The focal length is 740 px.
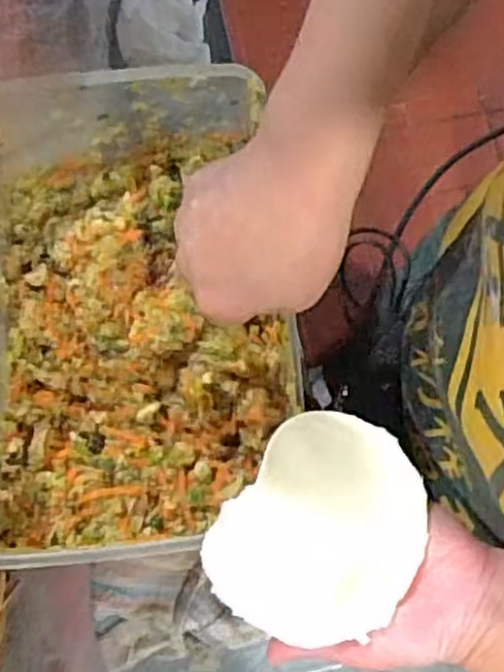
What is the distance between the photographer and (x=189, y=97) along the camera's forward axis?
0.483 meters

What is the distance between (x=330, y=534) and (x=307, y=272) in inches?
5.13

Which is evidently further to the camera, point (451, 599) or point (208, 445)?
point (208, 445)

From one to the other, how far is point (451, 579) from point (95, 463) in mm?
222

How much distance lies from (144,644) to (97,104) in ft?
1.173

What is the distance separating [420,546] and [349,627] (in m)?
0.055

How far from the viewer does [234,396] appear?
1.462 feet

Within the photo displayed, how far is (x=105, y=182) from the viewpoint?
0.505 m

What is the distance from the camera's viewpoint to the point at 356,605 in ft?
1.209

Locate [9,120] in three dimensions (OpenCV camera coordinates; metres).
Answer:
(-0.157, -0.139, 0.484)

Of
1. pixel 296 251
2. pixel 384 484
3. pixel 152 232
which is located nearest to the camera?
pixel 296 251

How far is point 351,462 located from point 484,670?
120 millimetres

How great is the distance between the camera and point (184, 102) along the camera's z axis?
486mm

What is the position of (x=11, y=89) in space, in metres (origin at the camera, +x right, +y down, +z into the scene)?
(-0.148, -0.151, 0.459)

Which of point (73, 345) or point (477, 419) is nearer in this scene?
point (477, 419)

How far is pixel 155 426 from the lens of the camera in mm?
496

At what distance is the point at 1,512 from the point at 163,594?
121 millimetres

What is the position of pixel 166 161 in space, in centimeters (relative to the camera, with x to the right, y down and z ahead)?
(-5.7, -11.7, 50.1)

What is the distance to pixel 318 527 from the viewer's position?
361 millimetres

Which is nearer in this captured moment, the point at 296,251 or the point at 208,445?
the point at 296,251

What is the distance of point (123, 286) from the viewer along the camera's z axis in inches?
19.06

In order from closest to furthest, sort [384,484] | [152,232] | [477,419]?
[477,419] → [384,484] → [152,232]

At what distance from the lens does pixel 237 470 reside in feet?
1.403
